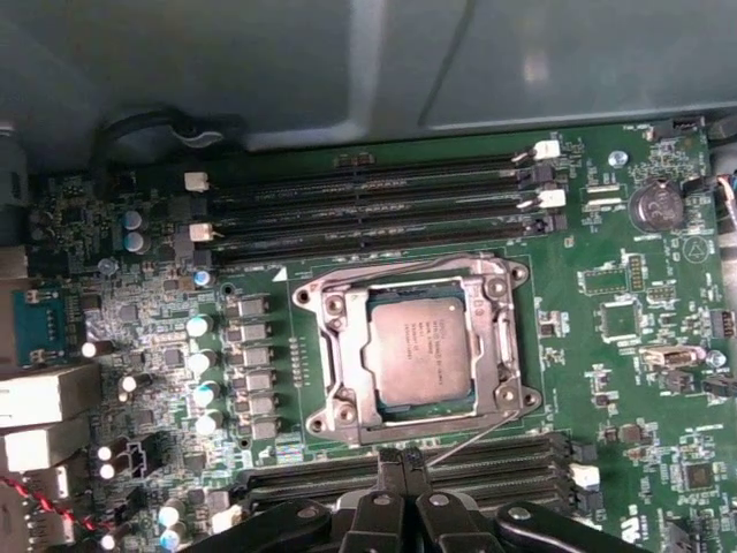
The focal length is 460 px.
Q: Range to point (335, 356)? I need it in centimetres. Leave out the unit.
A: 19.3
Q: At what distance from the camera does point (666, 506) appear? I need it in centimetres. Leave out the unit.
A: 20.4
Q: How far does point (517, 227) lie from the point of view of this shot? I need it in centimetres. Leave out the unit.
A: 19.8
Q: What's the distance to point (410, 361) from the camera position? I need it in centimetres. Leave out the unit.
A: 19.1
Q: does point (656, 280) exceed 50 centimetres in distance from the camera
A: No.
Q: What is the depth value of point (349, 421)? I need it in centimetres. Leave out the unit.
A: 19.0
